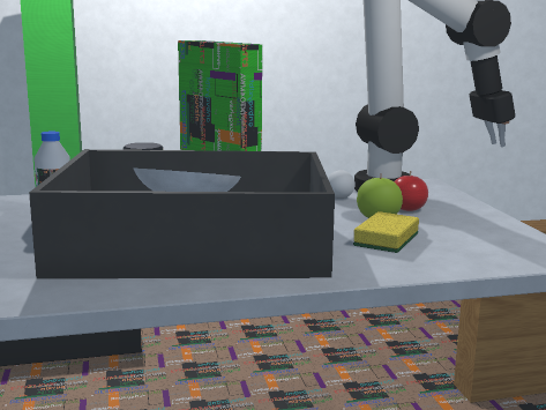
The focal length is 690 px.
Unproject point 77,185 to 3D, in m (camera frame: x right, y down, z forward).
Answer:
(-0.312, -0.032, 1.120)

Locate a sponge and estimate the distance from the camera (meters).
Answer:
(386,231), 1.067 meters

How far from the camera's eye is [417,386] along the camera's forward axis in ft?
8.03

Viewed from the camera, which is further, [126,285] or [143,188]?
[143,188]

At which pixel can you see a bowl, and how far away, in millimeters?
(185,180), 996 millimeters

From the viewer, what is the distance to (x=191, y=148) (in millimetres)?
1342

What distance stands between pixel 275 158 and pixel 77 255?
404 mm

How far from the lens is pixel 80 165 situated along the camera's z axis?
3.721 feet

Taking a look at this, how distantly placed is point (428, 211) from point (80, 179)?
0.63 meters

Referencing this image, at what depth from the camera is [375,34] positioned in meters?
1.32

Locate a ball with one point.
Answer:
[342,184]

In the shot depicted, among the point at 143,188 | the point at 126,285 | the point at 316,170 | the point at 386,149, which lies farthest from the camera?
the point at 386,149

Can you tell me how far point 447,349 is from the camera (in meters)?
2.72

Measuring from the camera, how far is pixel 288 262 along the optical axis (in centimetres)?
94.6

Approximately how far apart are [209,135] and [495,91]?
24.35 inches

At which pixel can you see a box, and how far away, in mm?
[219,96], 1256 mm

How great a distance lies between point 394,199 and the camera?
3.896 ft

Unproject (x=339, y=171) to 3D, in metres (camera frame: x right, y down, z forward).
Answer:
(0.132, -0.066, 1.354)

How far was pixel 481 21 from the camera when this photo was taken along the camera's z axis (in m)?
1.37

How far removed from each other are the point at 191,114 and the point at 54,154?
263mm
